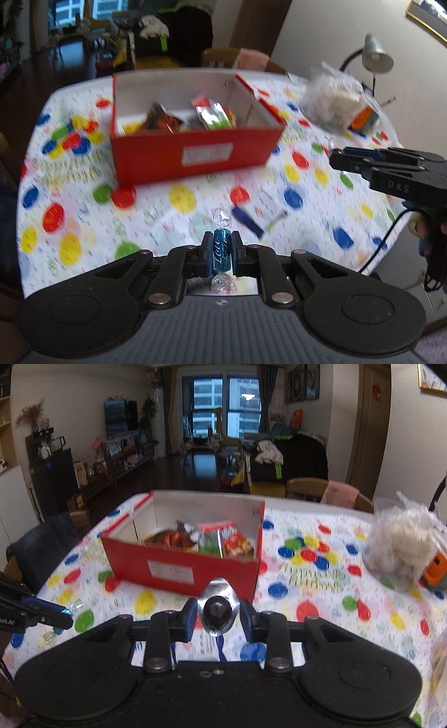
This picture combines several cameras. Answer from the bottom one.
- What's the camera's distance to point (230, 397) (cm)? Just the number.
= 385.6
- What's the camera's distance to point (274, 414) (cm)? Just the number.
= 375.9
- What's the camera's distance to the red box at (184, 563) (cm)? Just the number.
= 31.7
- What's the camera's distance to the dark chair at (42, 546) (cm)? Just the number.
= 49.9
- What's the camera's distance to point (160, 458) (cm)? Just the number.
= 427.5
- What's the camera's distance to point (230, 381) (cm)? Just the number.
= 358.5
